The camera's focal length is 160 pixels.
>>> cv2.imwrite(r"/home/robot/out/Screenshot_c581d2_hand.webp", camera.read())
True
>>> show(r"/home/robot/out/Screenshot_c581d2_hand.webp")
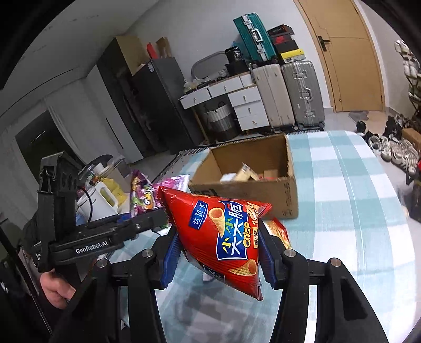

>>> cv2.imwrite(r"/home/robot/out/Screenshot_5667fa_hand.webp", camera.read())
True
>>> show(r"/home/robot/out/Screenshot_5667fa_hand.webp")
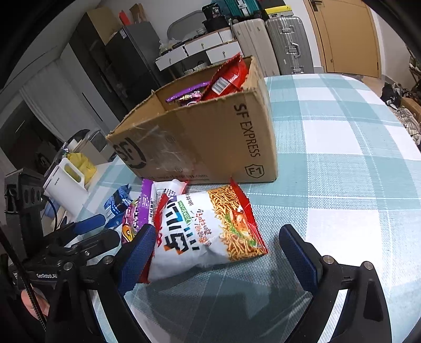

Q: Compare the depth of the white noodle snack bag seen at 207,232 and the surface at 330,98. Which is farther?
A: the surface at 330,98
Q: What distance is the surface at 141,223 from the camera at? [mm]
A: 119mm
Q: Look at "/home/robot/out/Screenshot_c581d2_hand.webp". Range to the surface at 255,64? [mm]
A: 1338mm
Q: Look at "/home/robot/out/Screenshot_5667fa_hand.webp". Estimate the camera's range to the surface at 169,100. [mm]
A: 168mm
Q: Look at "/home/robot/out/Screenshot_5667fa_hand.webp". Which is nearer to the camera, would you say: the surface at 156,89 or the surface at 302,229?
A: the surface at 302,229
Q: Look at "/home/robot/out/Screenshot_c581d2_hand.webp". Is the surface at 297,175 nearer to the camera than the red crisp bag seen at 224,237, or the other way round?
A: the red crisp bag seen at 224,237
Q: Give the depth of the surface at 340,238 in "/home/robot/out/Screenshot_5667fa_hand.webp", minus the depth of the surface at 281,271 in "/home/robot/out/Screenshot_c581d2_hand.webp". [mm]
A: 39mm
